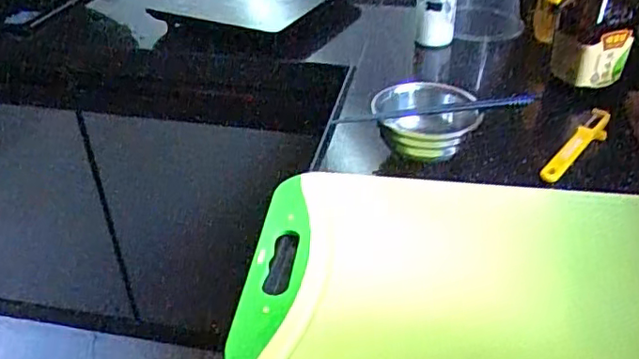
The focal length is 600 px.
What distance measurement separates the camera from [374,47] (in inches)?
39.55

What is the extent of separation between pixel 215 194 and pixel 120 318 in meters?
0.613

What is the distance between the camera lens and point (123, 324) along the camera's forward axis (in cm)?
166.9

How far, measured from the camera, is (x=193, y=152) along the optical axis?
1186 mm

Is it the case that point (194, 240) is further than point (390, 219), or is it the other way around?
point (194, 240)

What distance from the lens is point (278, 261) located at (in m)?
0.558

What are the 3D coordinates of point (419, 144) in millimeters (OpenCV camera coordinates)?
(113, -40, 671)

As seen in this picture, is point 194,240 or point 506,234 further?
point 194,240

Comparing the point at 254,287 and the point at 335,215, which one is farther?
the point at 335,215

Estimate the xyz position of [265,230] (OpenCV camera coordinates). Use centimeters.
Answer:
(-5.2, 5.0, 57.7)

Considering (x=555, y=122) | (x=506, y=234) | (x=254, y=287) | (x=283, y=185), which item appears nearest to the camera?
(x=254, y=287)

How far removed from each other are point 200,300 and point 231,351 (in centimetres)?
114.9

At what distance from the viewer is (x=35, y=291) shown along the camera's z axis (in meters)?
1.676

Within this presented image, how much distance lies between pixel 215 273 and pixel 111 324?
40.7cm

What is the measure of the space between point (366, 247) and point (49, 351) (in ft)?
3.992

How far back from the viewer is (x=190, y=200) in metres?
1.357

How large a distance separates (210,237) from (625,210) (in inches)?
39.18

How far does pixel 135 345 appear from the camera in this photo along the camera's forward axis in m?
1.583

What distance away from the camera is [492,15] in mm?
1022

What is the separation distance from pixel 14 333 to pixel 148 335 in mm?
367

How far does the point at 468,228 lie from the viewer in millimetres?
697

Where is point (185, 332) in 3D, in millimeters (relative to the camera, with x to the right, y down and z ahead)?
(-366, 418, 1632)

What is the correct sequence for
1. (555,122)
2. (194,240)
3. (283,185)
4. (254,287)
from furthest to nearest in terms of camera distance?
(194,240) > (555,122) > (283,185) > (254,287)
